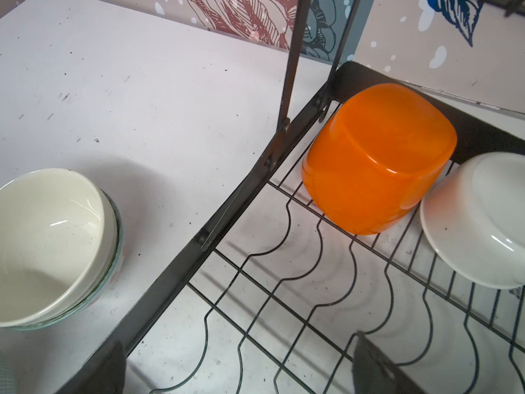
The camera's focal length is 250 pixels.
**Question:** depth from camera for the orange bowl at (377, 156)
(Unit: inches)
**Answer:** 7.3 in

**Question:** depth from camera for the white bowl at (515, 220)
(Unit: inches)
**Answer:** 7.5 in

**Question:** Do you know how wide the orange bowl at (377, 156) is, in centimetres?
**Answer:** 9.5 cm

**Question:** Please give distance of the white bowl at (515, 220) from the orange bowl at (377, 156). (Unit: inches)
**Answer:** 4.7 in

